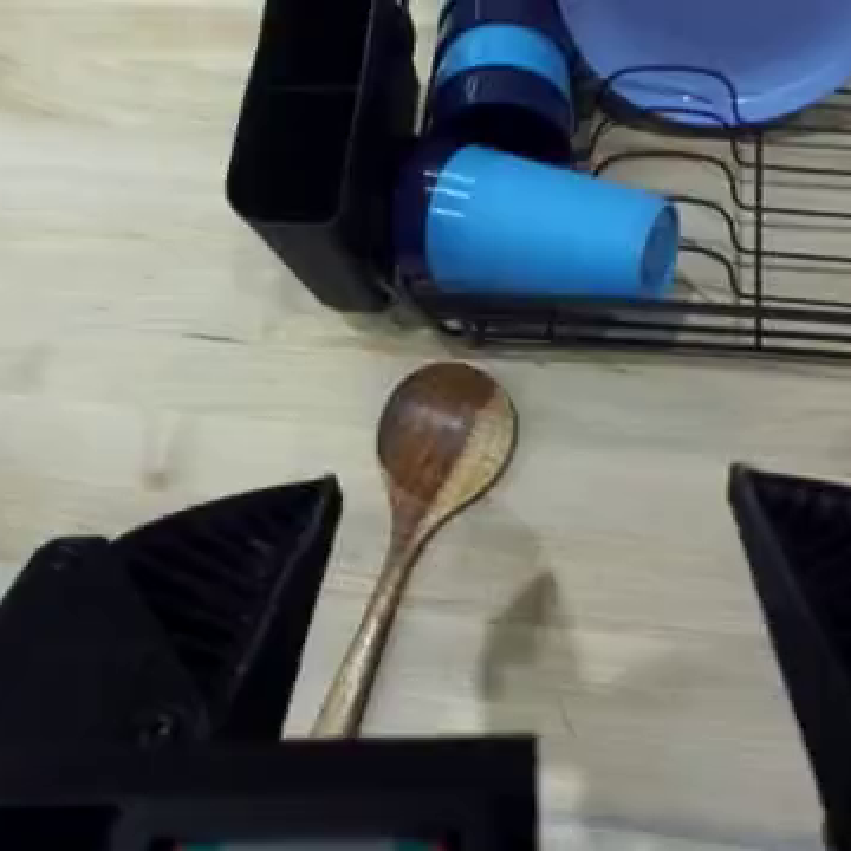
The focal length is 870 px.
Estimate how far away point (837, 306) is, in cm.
47.0
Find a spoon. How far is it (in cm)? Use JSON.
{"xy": [447, 429], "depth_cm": 44.7}
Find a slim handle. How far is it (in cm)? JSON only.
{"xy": [348, 698], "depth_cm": 41.5}
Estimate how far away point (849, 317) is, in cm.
39.1
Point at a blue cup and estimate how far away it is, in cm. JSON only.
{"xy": [516, 228], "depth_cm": 38.7}
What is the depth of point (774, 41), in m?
0.462
